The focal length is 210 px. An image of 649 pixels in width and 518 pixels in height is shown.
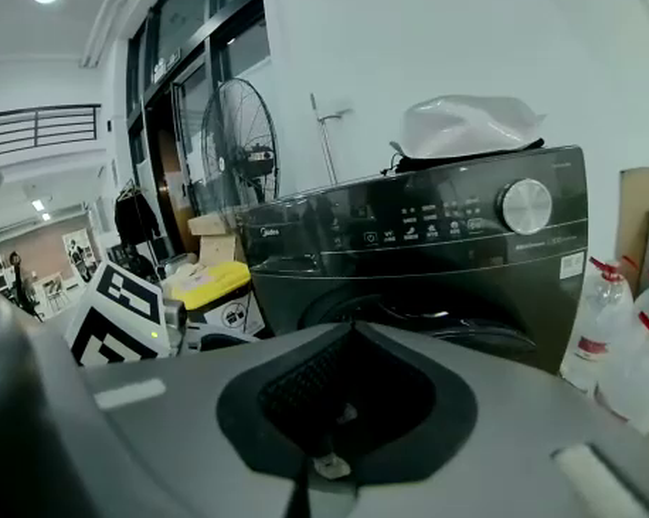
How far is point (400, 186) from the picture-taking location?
0.241 metres

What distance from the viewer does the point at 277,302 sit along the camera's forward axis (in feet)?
1.479

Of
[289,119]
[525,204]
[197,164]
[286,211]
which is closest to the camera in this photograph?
[525,204]

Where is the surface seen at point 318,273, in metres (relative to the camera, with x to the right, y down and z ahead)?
(-0.011, 0.025, 0.358)

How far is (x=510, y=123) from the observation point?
16.9cm

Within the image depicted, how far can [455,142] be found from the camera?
207 millimetres

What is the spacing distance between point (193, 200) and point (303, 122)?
6.098 feet

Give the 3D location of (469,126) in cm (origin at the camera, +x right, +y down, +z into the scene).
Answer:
(17.5, -15.7, 19.2)

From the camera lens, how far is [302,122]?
1001mm

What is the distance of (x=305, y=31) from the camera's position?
2.541ft

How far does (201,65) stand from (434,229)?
2666 millimetres

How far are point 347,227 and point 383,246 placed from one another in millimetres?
57

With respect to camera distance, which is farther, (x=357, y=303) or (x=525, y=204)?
(x=357, y=303)

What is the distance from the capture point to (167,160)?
2484 millimetres

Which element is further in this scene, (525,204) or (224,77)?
(224,77)

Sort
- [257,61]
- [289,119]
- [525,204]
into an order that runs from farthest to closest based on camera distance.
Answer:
1. [257,61]
2. [289,119]
3. [525,204]

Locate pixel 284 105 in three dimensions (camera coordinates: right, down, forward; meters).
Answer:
(-0.251, -0.841, 1.010)

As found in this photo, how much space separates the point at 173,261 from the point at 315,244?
5.375 feet

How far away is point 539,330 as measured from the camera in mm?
229

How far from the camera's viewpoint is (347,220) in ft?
0.955

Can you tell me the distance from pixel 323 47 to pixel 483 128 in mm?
1114

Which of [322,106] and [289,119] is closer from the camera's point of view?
[322,106]

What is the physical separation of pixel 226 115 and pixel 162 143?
1581 millimetres
